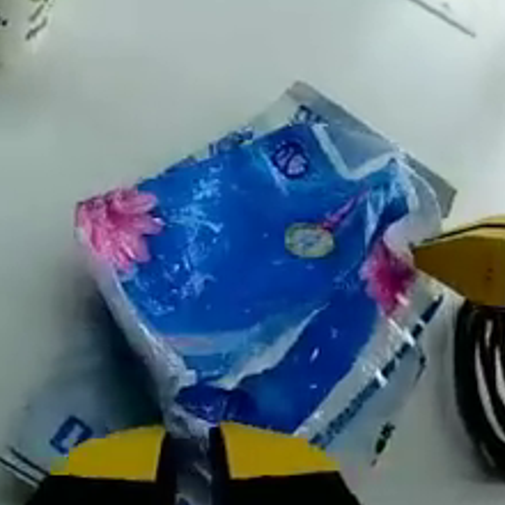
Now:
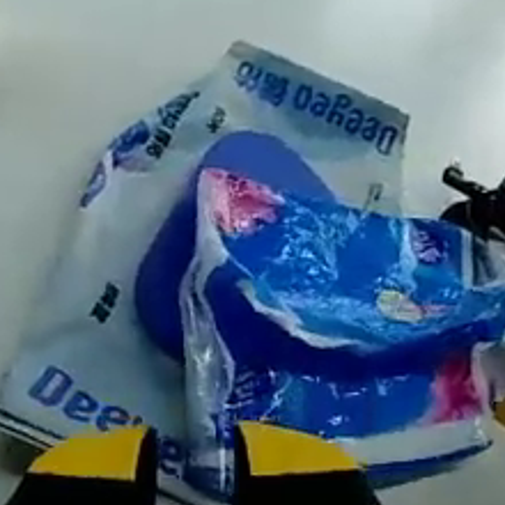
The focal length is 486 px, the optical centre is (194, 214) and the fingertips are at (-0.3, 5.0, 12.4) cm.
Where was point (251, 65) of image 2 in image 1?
[308, 110]
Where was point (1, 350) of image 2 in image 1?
[19, 380]
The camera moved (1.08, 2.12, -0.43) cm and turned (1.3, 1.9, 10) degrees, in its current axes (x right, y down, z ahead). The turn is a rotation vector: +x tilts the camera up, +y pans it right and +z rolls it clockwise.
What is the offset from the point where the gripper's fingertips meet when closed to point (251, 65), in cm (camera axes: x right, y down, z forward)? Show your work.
Match in image 1: (308, 110)
Lens distortion: small
Without the rotation = (308, 110) rotated by (-1.3, -1.9, -10) degrees = (272, 105)
Parallax in y = 105 - 65 = 40 px
Pixels from centre = 105 - 214 = -109 px
Depth = (focal length * move down - pixels from centre * move ahead) / parallax = (486 * 2.12 - (-109) * (-0.43)) / 40 = (1030.32 - 46.87) / 40 = 983.45 / 40 = 24.6 cm
Right of the camera: about 3.0 cm
Down from the camera: about -7.9 cm
Offset = (right, down, depth) - fingertips = (3.0, -7.9, 24.6) - (-0.3, 5.0, 12.4) = (3.3, -12.9, 12.2) cm
Between the fingers? no
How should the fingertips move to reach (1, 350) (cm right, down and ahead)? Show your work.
Match in image 1: (19, 380)
Lens distortion: too large to triangulate
Depth: about 14.3 cm
Right of the camera: about -6.2 cm
Down from the camera: about 4.3 cm
Offset = (right, down, depth) - fingertips = (-6.2, 4.3, 14.3) - (-0.3, 5.0, 12.4) = (-5.9, -0.7, 1.9) cm
Between the fingers? no
